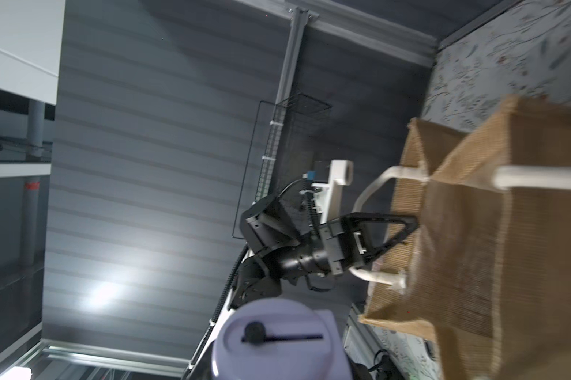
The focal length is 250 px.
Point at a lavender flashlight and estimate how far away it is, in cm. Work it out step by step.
Position in the image: (273, 364)
Edge pixels: (210, 368), (351, 368)
Apparent size = 351 - 210 = 141 px
Real size ≈ 3.8 cm
Distance from the camera = focal length × real size / apparent size = 250 × 3.8 / 141 = 6.7 cm
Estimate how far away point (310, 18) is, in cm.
64.1
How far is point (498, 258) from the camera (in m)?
0.179
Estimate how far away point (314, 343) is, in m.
0.070
